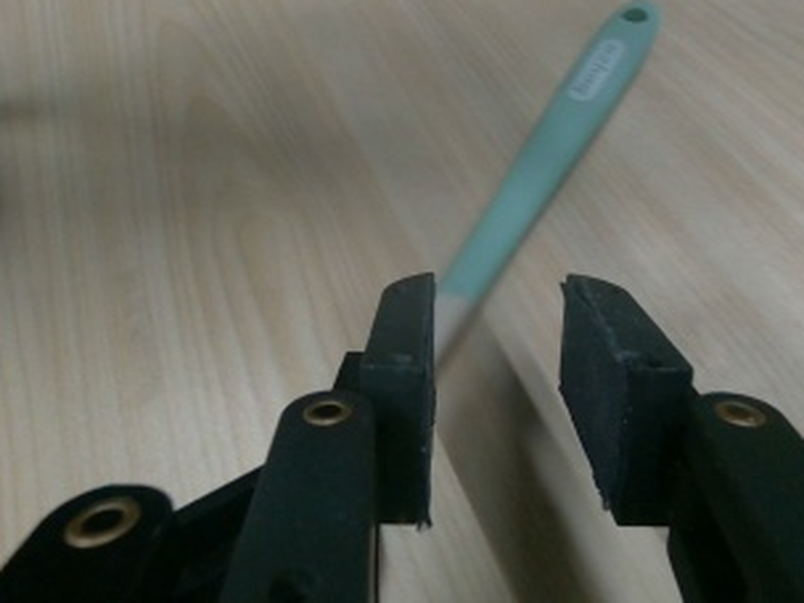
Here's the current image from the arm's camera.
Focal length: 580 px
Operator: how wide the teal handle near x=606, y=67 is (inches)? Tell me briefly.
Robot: Something like 0.5 inches.
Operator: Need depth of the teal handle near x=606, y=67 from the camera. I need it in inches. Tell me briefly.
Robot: Close to 5.9 inches.
